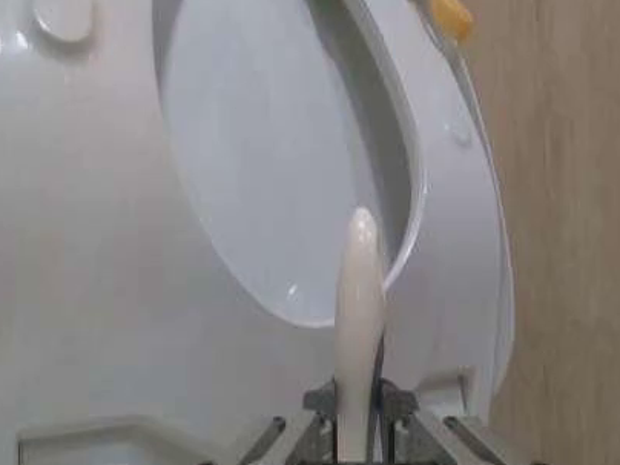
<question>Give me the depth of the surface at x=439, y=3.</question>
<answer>About 47.0 centimetres.</answer>
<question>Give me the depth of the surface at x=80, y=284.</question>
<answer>About 26.5 centimetres.</answer>
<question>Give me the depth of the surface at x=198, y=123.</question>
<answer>About 39.4 centimetres.</answer>
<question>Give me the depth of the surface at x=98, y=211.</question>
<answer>About 27.3 centimetres.</answer>
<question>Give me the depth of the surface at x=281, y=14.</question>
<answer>About 46.5 centimetres.</answer>
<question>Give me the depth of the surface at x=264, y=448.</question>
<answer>About 14.0 centimetres.</answer>
